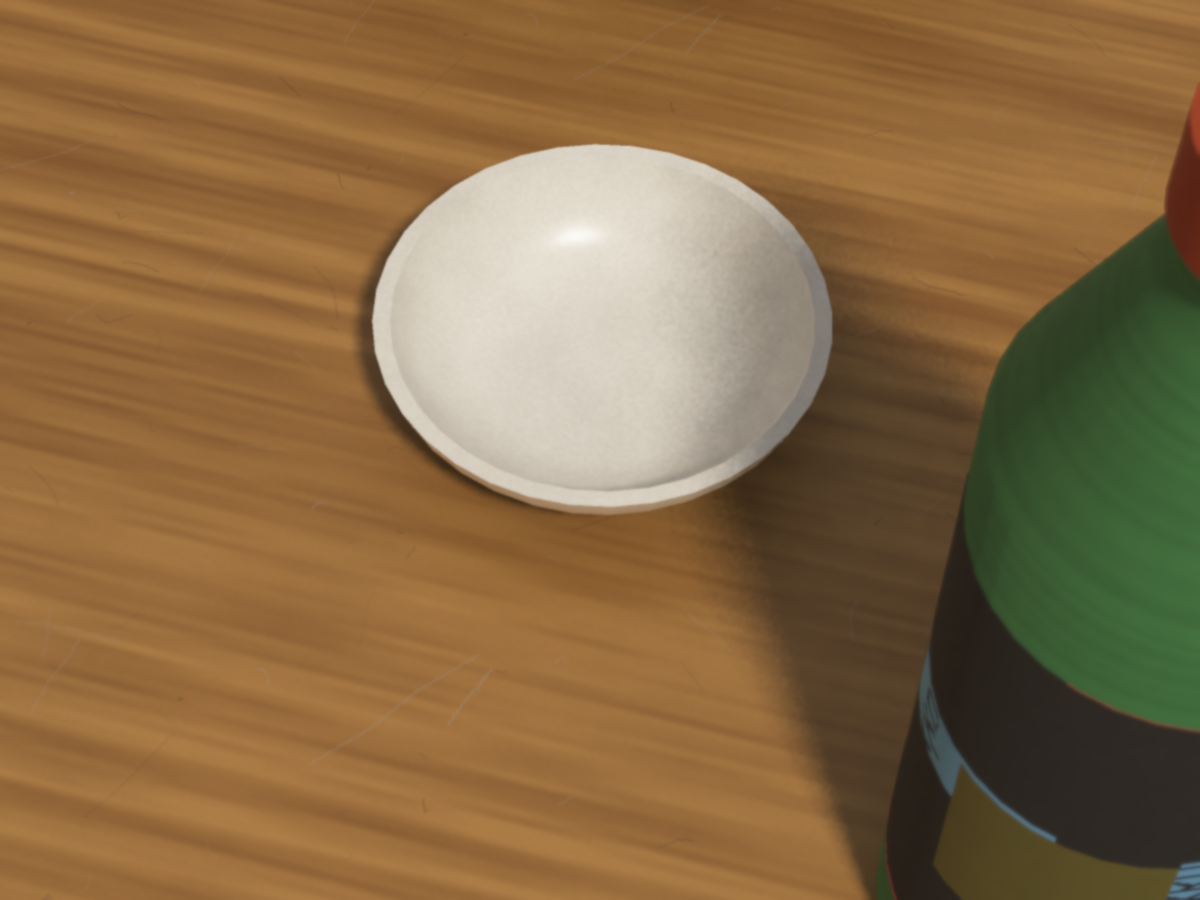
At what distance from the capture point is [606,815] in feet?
1.305

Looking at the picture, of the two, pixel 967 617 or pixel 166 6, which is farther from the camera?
pixel 166 6

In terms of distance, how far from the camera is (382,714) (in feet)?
1.338

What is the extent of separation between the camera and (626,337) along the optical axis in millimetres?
449

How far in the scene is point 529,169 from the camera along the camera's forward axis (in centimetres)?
45.1

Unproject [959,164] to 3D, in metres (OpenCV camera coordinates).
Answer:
(0.069, -0.055, 0.479)

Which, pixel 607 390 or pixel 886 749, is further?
pixel 607 390

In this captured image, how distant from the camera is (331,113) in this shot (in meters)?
0.485

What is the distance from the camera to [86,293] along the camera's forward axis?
0.458m

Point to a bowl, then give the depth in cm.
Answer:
[602, 328], 45.0 cm

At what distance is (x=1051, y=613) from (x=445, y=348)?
0.180 meters

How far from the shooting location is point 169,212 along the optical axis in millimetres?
470

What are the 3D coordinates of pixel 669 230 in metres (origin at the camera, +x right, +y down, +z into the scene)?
(0.013, -0.040, 0.456)

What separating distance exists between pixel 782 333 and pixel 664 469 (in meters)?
0.033

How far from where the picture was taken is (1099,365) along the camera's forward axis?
27.1cm

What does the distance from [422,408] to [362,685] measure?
0.049 metres

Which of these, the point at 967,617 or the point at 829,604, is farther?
the point at 829,604

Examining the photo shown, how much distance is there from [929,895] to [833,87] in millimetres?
190
